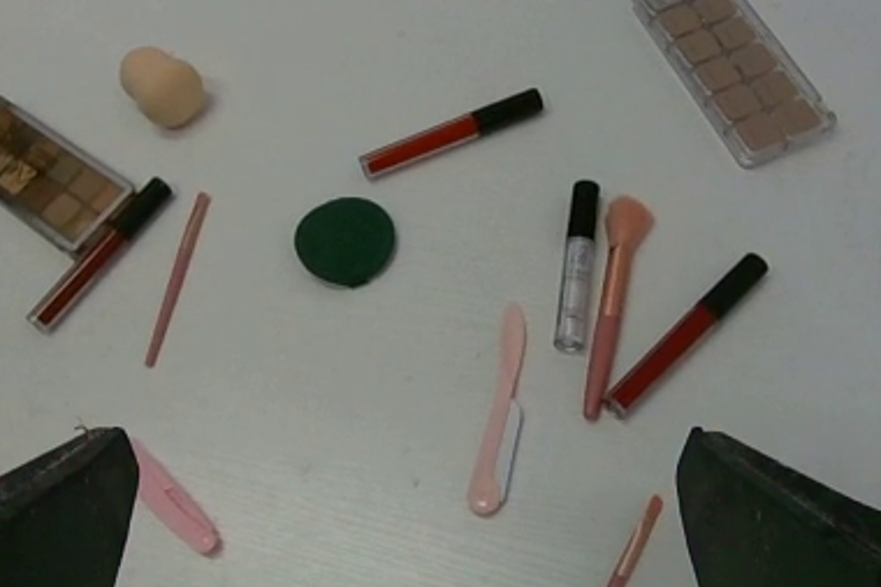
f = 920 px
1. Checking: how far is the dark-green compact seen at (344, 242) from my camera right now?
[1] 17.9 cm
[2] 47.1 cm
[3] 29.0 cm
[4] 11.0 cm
2
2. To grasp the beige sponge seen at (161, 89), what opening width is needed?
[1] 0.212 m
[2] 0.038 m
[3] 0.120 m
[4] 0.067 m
2
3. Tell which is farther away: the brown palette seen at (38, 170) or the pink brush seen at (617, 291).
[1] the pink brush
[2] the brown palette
2
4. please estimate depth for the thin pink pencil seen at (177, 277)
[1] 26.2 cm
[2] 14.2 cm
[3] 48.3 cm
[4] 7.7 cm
3
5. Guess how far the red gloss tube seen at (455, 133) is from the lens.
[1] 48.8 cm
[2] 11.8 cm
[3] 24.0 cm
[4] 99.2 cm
1
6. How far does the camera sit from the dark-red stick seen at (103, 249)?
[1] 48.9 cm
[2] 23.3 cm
1
